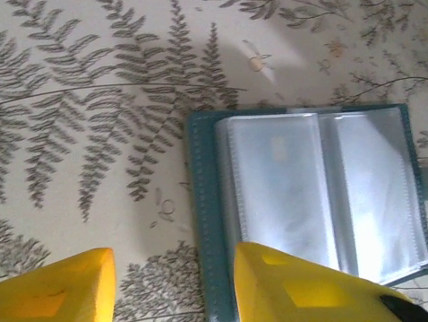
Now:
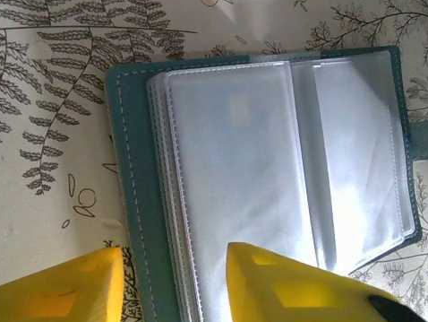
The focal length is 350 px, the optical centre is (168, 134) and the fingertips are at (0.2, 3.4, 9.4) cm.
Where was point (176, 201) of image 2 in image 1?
[232, 214]
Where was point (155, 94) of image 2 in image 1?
[219, 133]
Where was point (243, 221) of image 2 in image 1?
[280, 234]
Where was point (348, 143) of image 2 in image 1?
[366, 180]
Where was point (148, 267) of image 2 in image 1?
[210, 264]
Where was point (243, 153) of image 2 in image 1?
[282, 182]
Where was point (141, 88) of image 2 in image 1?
[210, 128]
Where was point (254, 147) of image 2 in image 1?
[290, 177]
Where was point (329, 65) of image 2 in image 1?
[348, 118]
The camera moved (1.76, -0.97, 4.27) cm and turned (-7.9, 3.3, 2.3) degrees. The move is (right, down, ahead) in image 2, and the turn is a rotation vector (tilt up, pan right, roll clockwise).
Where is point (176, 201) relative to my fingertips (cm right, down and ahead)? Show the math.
Match in image 1: (232, 214)
Lens distortion: small
Without the rotation = (232, 214) rotated by (7.9, -3.3, -2.3) degrees = (212, 162)
Parallax in y = 162 - 201 = -39 px
Pixels from centre = 162 - 134 = 28 px
Depth = (focal length * move down - pixels from centre * move ahead) / parallax = (350 * (-0.97) - 28 * 4.27) / (-39) = (-339.5 - 119.56) / (-39) = -459.06 / (-39) = 11.8 cm
Right of the camera = (x - centre x) * depth / focal length = (176 - 168) * 11.8 / 350 = 0.3 cm
Down from the camera = (y - centre y) * depth / focal length = (201 - 134) * 11.8 / 350 = 2.3 cm
Offset = (right, down, depth) - fingertips = (0.3, 2.3, 11.8) - (0.2, 3.4, 9.4) = (0.1, -1.1, 2.4) cm
Would the fingertips close on that exact spot? no
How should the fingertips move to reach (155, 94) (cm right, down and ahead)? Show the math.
Match in image 1: (219, 133)
Lens distortion: small
Without the rotation = (219, 133) rotated by (7.9, -3.3, -2.3) degrees = (198, 83)
Parallax in x = 198 - 155 = 43 px
Pixels from centre = 198 - 168 = 30 px
Depth = (focal length * move right - pixels from centre * move ahead) / parallax = (350 * 1.76 - 30 * 4.27) / 43 = (616 - 128.1) / 43 = 487.9 / 43 = 11.3 cm
Right of the camera = (x - centre x) * depth / focal length = (155 - 168) * 11.3 / 350 = -0.4 cm
Down from the camera = (y - centre y) * depth / focal length = (94 - 134) * 11.3 / 350 = -1.3 cm
Offset = (right, down, depth) - fingertips = (-0.4, -1.3, 11.3) - (0.2, 3.4, 9.4) = (-0.6, -4.7, 1.9) cm
Would the fingertips close on that exact spot? no
